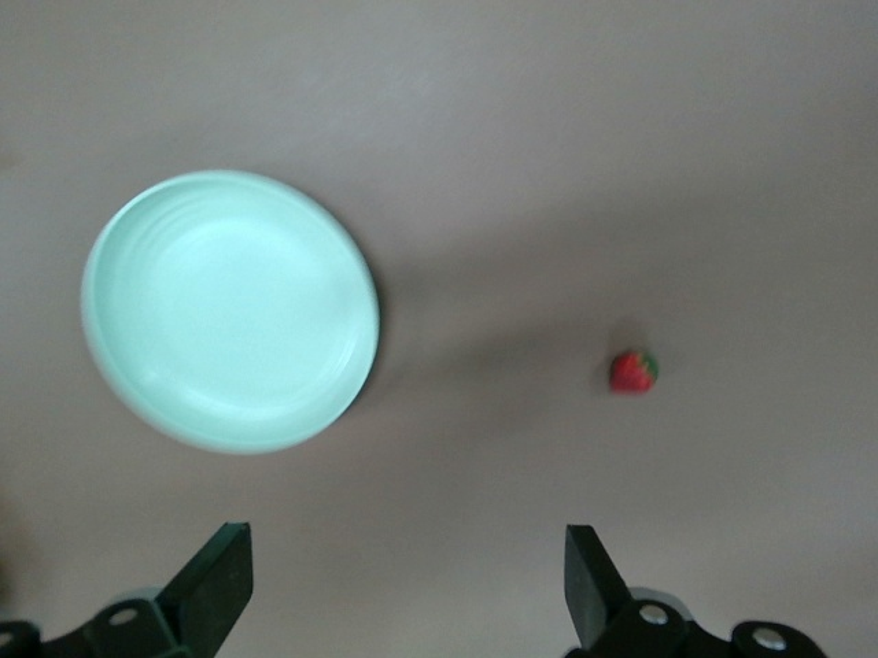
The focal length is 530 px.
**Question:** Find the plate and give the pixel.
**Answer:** 329,274

